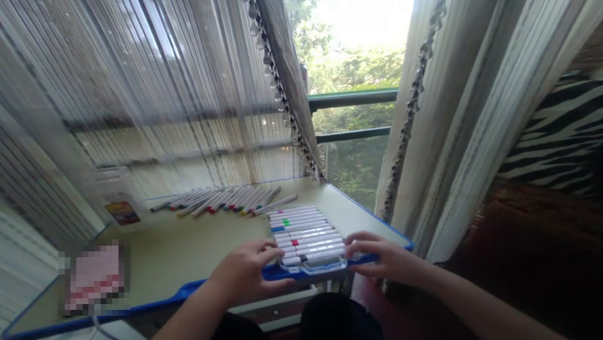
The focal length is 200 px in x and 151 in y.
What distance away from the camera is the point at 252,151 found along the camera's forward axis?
1.975ft

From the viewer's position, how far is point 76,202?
386mm

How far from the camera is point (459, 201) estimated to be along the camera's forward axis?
764 mm

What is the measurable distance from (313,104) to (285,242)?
528 mm

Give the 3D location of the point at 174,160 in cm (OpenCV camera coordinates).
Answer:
(-35.6, -3.6, 52.7)

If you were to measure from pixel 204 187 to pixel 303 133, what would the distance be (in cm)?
38.8

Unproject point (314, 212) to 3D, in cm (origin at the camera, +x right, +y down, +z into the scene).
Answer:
(3.0, 13.3, 47.5)

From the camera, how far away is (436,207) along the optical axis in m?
0.70

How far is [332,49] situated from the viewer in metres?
6.80

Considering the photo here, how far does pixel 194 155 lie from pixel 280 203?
0.30 metres

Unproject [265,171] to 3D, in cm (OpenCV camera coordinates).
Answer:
(-12.3, 1.0, 67.2)

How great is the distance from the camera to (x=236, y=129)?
1.817 ft

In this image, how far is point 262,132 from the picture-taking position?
594 millimetres

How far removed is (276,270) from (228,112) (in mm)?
493

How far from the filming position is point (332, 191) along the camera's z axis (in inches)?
24.43

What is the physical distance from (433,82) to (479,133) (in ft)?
0.80

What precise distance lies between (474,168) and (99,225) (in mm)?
1083

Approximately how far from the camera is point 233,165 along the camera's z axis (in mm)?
616
